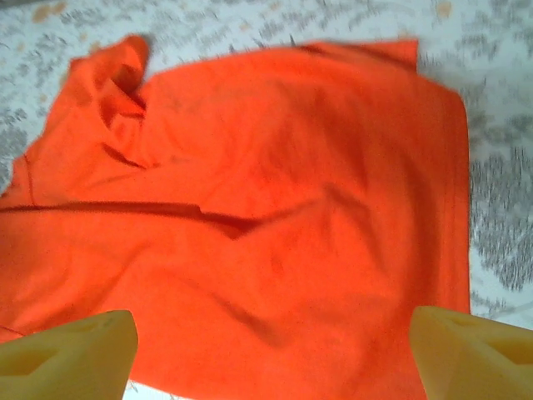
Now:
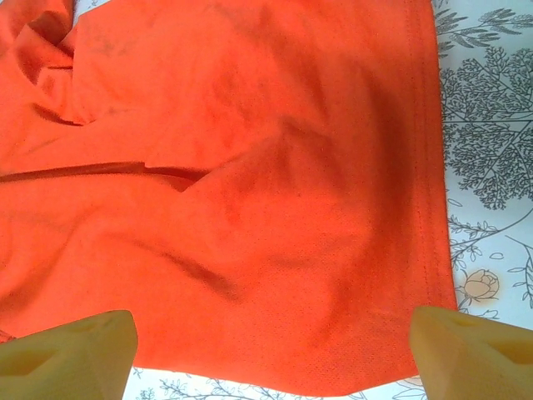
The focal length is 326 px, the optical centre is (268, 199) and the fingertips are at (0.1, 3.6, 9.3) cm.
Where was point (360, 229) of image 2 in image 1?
[390, 293]
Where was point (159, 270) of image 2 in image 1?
[205, 308]
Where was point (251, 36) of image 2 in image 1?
[306, 112]
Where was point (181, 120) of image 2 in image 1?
[237, 175]
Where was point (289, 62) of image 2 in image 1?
[337, 139]
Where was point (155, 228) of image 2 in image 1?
[204, 269]
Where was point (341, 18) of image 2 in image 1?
[386, 108]
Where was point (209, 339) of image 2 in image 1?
[247, 378]
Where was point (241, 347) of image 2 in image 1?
[276, 389]
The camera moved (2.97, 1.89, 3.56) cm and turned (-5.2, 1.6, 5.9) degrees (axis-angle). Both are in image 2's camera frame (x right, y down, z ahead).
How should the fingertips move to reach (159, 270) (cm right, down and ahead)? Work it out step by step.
In image 1: (205, 308)
Lens distortion: small
Without the rotation = (205, 308) rotated by (5.2, -1.6, -5.9) degrees = (207, 283)
Disparity in x = 207 − 159 = 48 px
Pixels from centre = 207 − 268 = -61 px
Depth = (focal length × move right − pixels from centre × move ahead) ÷ disparity = (326 × 2.97 − (-61) × 3.56) ÷ 48 = (968.22 − (-217.16)) ÷ 48 = 1185.38 ÷ 48 = 24.7 cm
Right of the camera = (x − centre x) × depth ÷ focal length = (159 − 268) × 24.7 ÷ 326 = -8.3 cm
Down from the camera = (y − centre y) × depth ÷ focal length = (270 − 199) × 24.7 ÷ 326 = 5.4 cm
Offset = (right, down, depth) − fingertips = (-8.3, 5.4, 24.7) − (0.1, 3.6, 9.3) = (-8.4, 1.8, 15.4) cm
Would the fingertips close on that exact spot? no
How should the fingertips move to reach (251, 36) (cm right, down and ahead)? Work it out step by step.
In image 1: (306, 112)
Lens distortion: small
Without the rotation = (306, 112) rotated by (5.2, -1.6, -5.9) degrees = (287, 77)
Disparity in y = 77 − 36 = 41 px
Pixels from centre = 77 − 199 = -122 px
Depth = (focal length × move down − pixels from centre × move ahead) ÷ disparity = (326 × 1.89 − (-122) × 3.56) ÷ 41 = (616.14 − (-434.32)) ÷ 41 = 1050.46 ÷ 41 = 25.6 cm
Right of the camera = (x − centre x) × depth ÷ focal length = (251 − 268) × 25.6 ÷ 326 = -1.3 cm
Down from the camera = (y − centre y) × depth ÷ focal length = (36 − 199) × 25.6 ÷ 326 = -12.8 cm
Offset = (right, down, depth) − fingertips = (-1.3, -12.8, 25.6) − (0.1, 3.6, 9.3) = (-1.4, -16.4, 16.3) cm
Would the fingertips close on that exact spot? no
